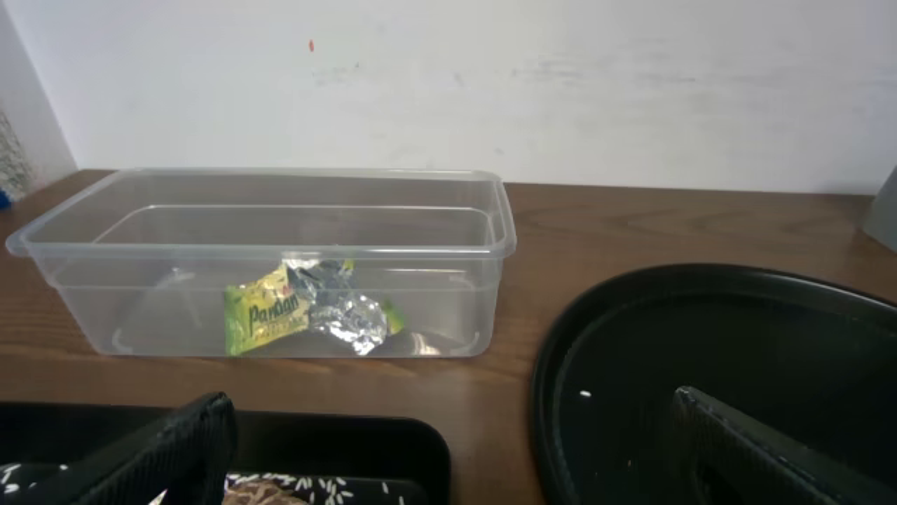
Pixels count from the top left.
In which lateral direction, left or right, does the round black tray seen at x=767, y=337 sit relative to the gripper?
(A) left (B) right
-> B
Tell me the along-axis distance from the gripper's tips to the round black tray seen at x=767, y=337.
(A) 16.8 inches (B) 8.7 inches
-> B
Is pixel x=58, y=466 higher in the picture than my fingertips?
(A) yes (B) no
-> B
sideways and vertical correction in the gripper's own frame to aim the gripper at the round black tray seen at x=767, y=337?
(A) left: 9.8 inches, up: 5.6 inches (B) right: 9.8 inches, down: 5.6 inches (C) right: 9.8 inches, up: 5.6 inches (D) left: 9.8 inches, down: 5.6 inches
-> B
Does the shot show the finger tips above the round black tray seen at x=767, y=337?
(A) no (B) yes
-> A
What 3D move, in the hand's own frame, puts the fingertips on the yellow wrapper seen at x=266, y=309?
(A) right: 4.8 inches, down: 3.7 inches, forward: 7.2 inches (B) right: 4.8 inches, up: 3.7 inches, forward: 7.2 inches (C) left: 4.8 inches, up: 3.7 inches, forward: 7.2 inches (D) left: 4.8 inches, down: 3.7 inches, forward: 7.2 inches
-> D
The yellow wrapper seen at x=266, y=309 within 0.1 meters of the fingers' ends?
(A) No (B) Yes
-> A
